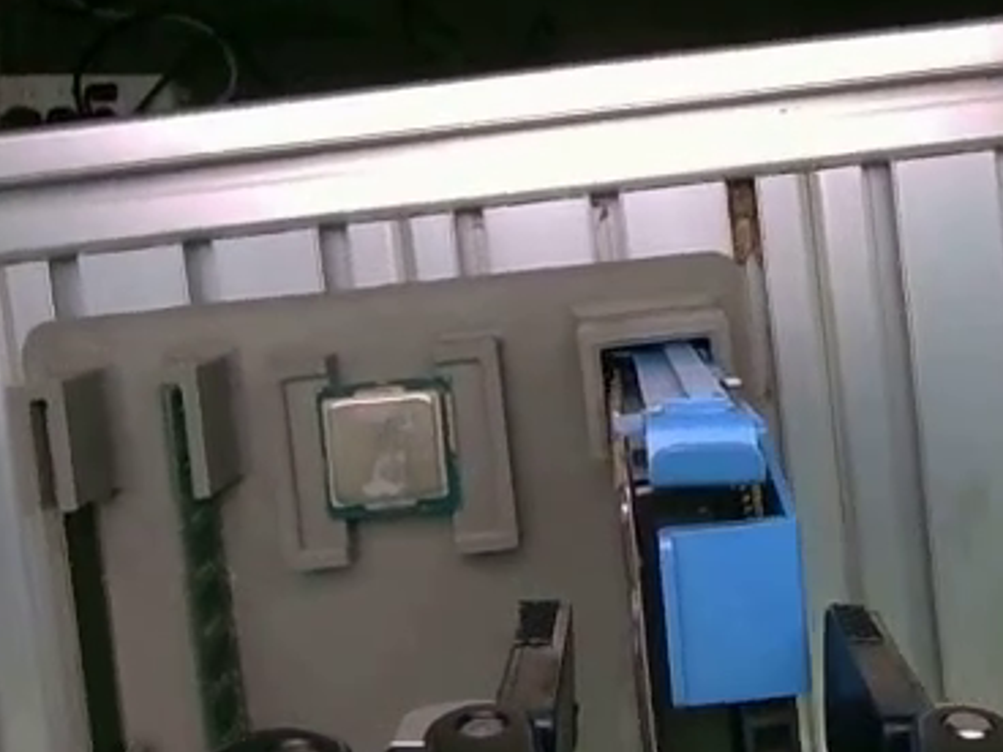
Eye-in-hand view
1. Is the chip over 2 centimetres wide? Return a boolean.
true
2. Looking from the disk in the image, is the grey tray @ (151, 355) up or down?
up
3. From the camera's viewpoint, does the disk sit closer or farther than the chip?
closer
4. I need the grey tray @ (151, 355) at the chip. Do I move it left or right in the picture?
right
5. Can you tell me if the grey tray @ (151, 355) is right or left of the disk in this shot?
left
6. Thinking about the grey tray @ (151, 355), would the disk need to go farther away from the camera or closer to the camera to end up in the same spot?
farther
